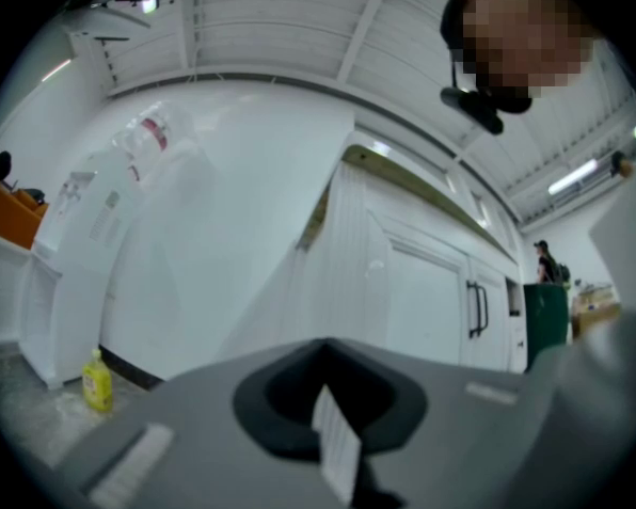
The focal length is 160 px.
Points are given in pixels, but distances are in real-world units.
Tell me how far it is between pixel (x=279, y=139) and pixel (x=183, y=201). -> Approximately 69.5 cm
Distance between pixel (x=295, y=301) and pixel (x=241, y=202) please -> Approximately 51.0 cm
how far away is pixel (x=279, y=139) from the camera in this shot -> Approximately 91.0 cm
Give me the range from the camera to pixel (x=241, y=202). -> Approximately 69.1 cm
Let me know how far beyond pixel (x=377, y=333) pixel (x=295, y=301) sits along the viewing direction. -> Approximately 42.4 cm
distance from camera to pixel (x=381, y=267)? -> Approximately 20.8 cm
